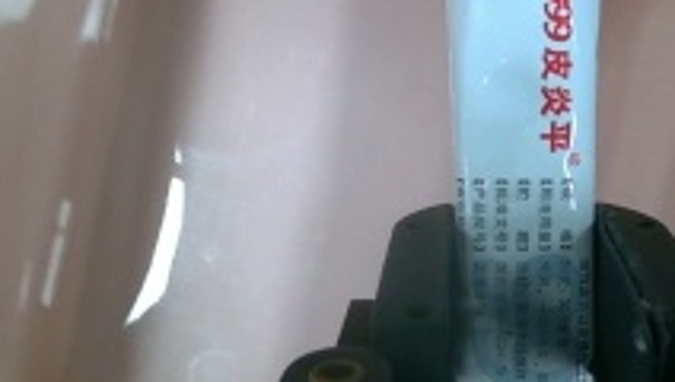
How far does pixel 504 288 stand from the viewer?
93 mm

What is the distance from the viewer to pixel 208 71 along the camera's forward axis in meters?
0.235

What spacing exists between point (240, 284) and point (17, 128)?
0.078 metres

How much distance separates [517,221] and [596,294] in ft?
0.051

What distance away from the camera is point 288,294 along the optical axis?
0.237 metres

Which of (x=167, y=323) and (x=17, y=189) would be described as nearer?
(x=17, y=189)

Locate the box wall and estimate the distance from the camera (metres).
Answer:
(23, 157), 0.213 metres

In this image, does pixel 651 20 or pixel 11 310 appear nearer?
pixel 651 20

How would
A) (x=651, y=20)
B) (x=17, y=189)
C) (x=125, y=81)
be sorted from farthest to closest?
(x=125, y=81)
(x=17, y=189)
(x=651, y=20)

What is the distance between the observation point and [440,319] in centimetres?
7.4

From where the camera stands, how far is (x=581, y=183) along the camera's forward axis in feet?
0.293

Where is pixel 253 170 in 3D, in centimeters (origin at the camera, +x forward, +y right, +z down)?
(23.6, -2.7, -0.7)

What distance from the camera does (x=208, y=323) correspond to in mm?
237

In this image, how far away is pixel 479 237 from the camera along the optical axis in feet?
0.305

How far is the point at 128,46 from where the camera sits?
0.234m

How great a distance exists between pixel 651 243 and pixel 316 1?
17.2 cm

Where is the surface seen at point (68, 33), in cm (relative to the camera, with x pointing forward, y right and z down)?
(22.1, -7.7, -4.6)

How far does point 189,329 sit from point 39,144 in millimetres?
72

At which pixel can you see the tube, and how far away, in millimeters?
(530, 109), 88 millimeters
